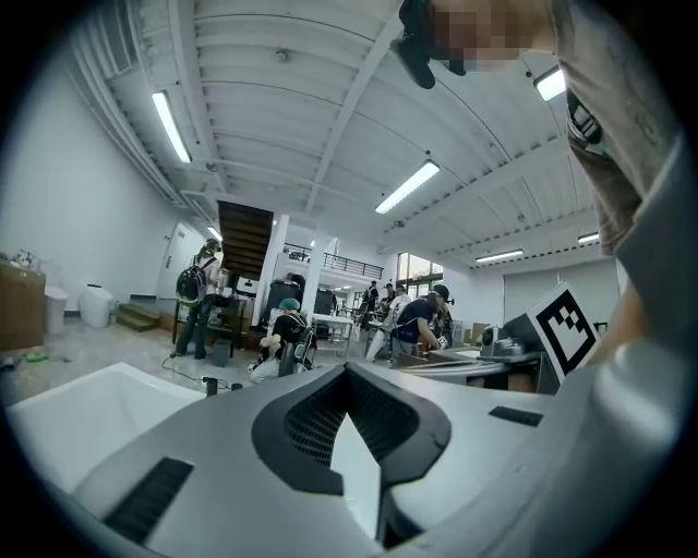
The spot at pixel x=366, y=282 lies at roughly 528.9 cm from the camera.
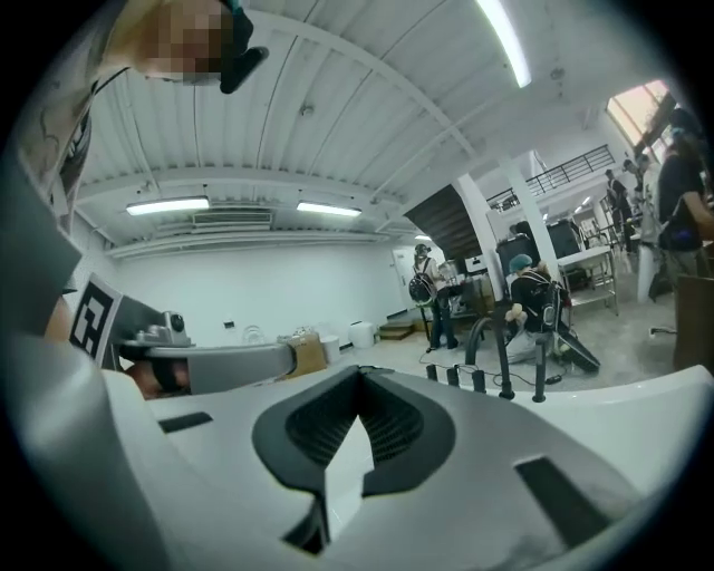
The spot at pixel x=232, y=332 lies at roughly 258.5 cm from the camera.
